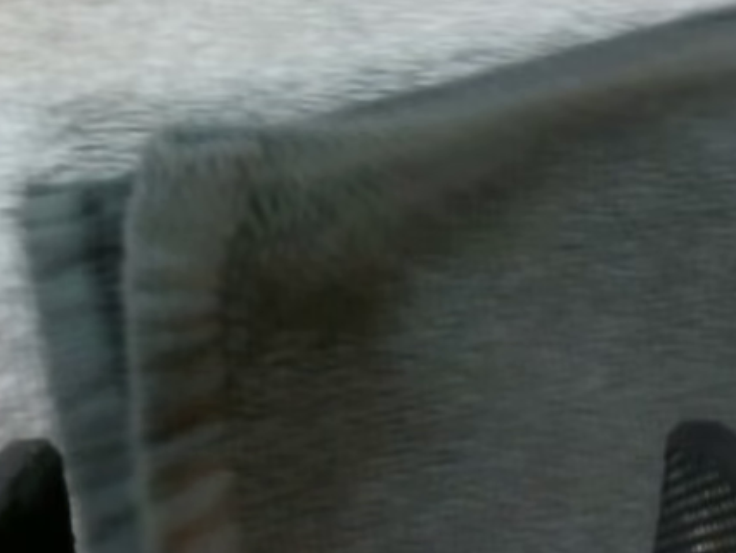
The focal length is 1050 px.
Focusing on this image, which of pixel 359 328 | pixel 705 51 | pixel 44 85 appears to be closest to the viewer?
pixel 44 85

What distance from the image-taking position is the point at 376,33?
0.536 ft

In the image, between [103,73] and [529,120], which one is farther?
[529,120]

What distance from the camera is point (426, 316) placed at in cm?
16.8

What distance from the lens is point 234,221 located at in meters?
0.154

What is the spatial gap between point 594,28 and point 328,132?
0.053 meters

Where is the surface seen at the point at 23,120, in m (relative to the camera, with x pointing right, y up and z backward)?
(-0.047, 0.021, -0.141)

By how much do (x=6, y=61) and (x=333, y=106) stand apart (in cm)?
4.8

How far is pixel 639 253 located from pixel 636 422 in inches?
1.14

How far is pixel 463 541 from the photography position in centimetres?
17.2

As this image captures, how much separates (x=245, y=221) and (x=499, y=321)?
4.7 cm

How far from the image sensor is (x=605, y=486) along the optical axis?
7.23 inches

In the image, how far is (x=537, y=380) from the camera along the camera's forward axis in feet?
0.582

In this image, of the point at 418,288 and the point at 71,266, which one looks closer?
the point at 71,266

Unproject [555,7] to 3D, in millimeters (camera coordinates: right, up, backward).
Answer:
(31, 45, -177)

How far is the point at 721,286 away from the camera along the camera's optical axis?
19.3 cm

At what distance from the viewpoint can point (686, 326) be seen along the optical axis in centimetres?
19.0

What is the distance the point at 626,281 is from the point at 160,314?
0.082 meters

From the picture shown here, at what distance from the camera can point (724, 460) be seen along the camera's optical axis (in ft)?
0.300

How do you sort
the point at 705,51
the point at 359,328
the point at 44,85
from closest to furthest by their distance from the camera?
the point at 44,85 → the point at 359,328 → the point at 705,51

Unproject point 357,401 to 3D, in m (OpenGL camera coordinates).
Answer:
(-0.002, -0.019, -0.164)

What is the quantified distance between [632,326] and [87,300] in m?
0.094

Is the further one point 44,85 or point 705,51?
point 705,51
